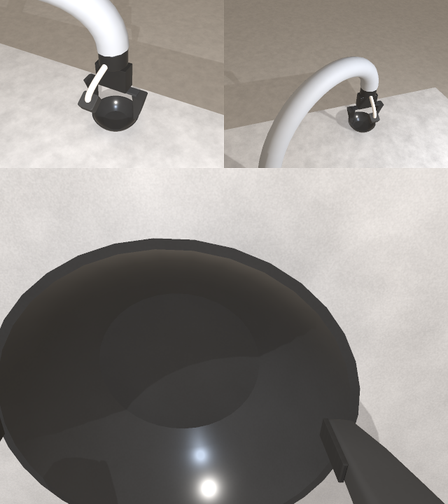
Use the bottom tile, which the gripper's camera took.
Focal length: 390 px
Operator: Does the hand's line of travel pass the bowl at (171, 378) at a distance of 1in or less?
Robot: Yes.
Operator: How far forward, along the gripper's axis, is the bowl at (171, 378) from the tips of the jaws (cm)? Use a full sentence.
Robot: Depth-wise, along the approach, the bowl at (171, 378) lies in front of the fingers by 4.1cm.
